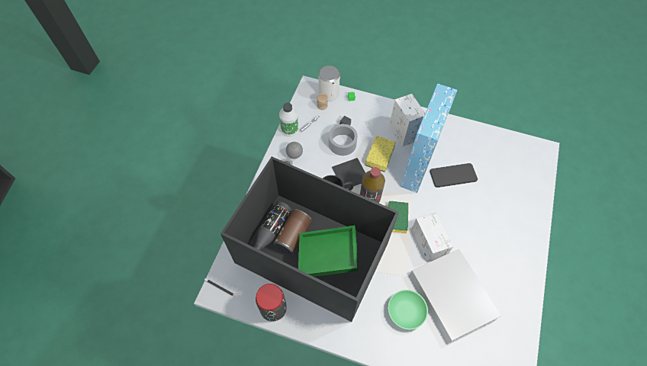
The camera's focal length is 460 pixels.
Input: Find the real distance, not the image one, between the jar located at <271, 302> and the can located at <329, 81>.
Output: Looks like 0.77 metres.
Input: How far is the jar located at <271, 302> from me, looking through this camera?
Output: I'd estimate 1.16 metres.
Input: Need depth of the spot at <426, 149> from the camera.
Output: Estimated at 1.26 metres.
